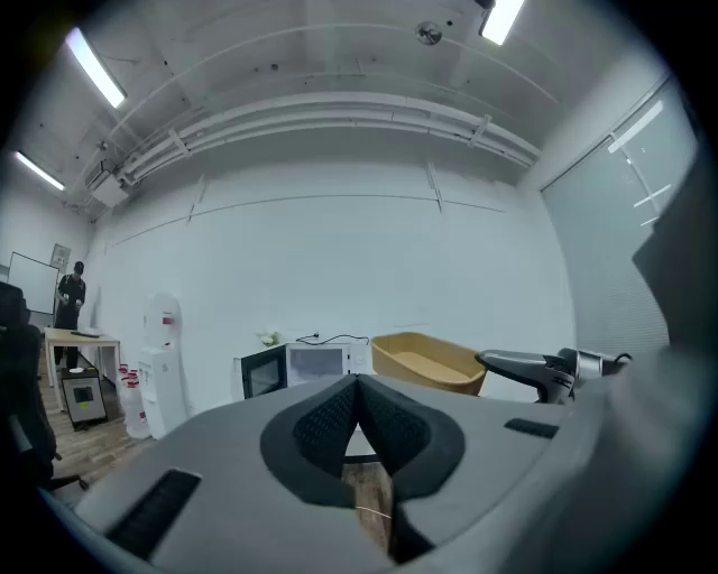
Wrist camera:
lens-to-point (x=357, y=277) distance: 1.33 m
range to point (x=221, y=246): 1.33 m
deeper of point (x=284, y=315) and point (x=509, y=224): point (x=509, y=224)
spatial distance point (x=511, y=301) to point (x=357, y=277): 1.55 m
